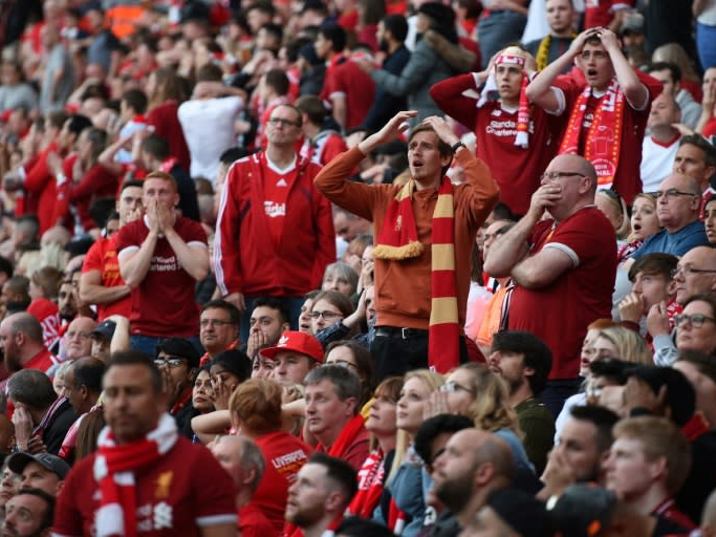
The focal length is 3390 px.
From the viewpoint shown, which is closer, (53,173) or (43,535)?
(43,535)

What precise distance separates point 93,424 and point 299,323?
10.5 ft

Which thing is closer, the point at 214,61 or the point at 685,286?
the point at 685,286

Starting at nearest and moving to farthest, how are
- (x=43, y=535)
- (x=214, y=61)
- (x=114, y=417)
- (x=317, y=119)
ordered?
(x=114, y=417)
(x=43, y=535)
(x=317, y=119)
(x=214, y=61)

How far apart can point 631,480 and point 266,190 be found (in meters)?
12.0

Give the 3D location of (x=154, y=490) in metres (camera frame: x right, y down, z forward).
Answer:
(-0.83, 0.90, 13.78)

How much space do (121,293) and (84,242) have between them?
6.80 metres

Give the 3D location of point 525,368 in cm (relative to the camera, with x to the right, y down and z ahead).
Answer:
(89, 53, 1798)

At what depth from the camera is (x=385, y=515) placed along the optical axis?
16.4m

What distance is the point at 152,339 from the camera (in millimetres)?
25582

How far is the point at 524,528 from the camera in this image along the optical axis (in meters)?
13.2

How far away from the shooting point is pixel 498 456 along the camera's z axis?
1435 centimetres

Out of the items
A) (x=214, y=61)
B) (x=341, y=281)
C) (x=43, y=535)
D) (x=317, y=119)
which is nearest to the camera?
(x=43, y=535)

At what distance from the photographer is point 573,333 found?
63.2 feet

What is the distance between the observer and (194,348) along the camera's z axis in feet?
77.4

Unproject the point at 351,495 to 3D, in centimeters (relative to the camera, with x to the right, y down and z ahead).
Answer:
(-3, 108, 1609)

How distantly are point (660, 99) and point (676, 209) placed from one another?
5648mm

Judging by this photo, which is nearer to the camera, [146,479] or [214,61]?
[146,479]

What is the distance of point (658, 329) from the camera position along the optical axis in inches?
760

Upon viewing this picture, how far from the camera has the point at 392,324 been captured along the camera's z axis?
65.4 feet

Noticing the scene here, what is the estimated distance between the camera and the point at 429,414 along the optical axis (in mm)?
16343

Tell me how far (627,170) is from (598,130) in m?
0.45

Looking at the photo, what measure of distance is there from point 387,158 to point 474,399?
14.7 meters
